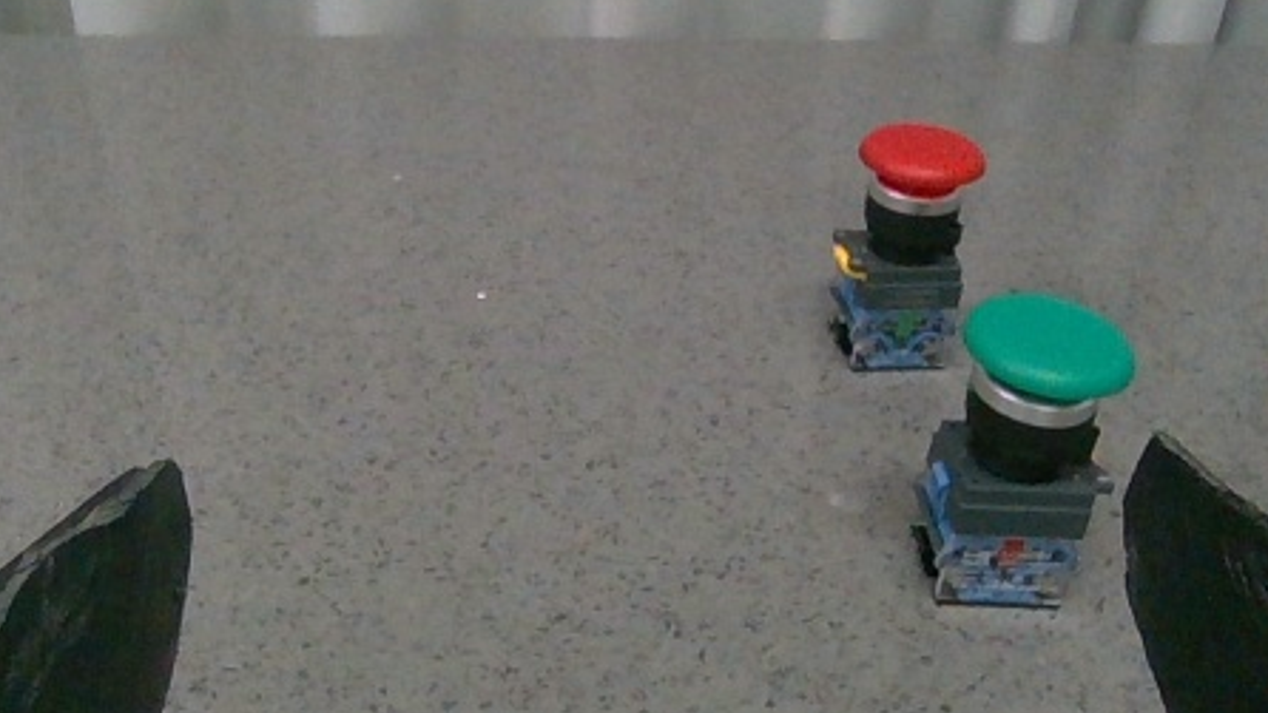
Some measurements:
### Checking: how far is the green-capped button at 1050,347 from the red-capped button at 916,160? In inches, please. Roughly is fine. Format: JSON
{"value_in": 4}

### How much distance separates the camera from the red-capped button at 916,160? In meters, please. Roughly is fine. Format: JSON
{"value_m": 0.34}

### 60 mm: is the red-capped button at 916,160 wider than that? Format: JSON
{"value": false}

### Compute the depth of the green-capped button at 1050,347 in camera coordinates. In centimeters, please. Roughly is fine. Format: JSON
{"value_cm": 26}

